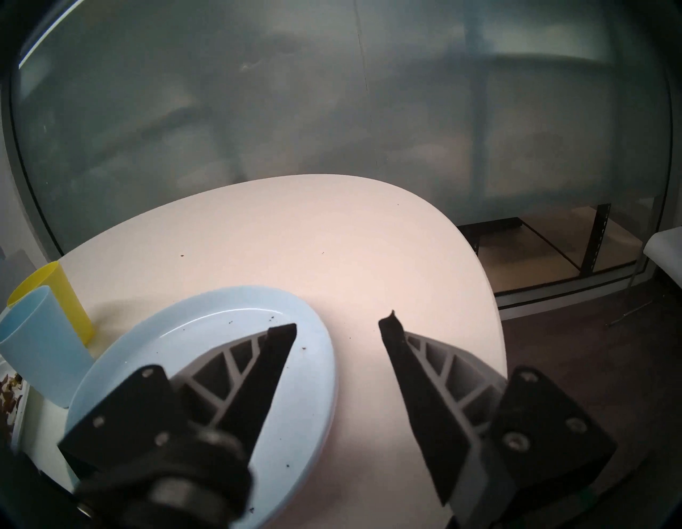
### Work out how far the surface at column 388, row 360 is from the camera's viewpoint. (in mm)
160 millimetres

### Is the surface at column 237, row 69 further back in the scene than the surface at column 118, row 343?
yes

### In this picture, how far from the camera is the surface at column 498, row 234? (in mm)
1448 millimetres

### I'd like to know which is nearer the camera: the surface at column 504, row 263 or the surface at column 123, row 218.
the surface at column 123, row 218

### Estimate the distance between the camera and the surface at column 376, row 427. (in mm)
127 millimetres

